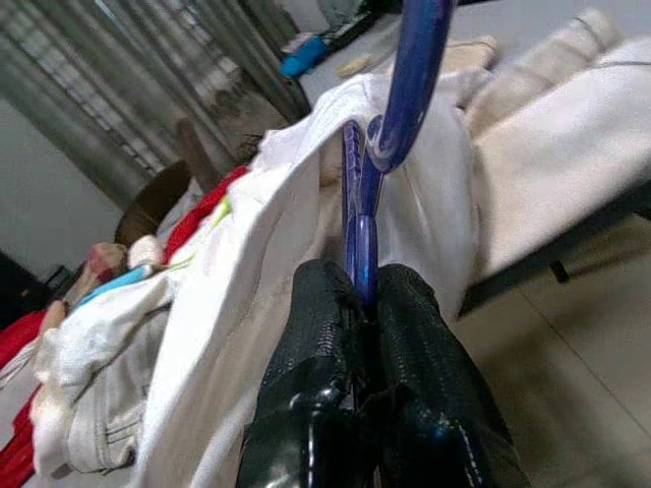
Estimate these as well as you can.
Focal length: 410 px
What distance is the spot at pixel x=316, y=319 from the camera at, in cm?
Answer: 7.0 cm
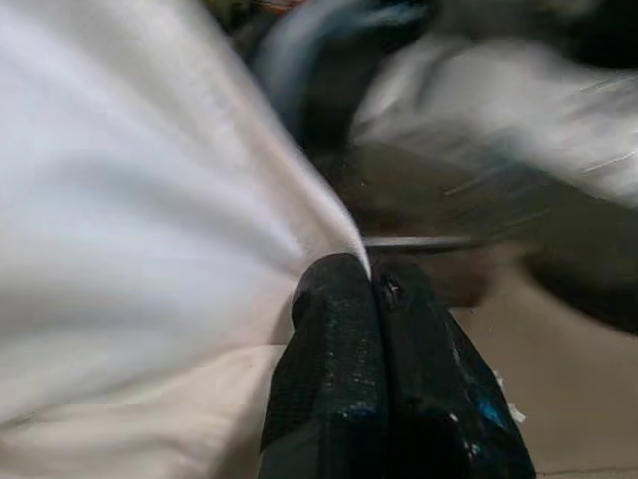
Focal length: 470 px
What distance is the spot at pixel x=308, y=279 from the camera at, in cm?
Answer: 8.4 cm
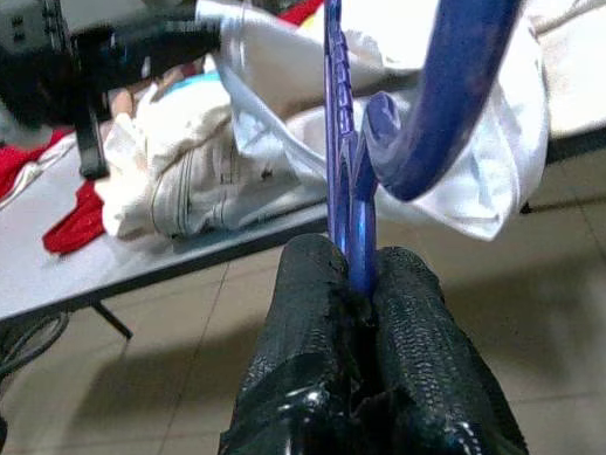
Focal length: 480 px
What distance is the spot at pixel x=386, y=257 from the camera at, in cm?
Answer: 8.6 cm
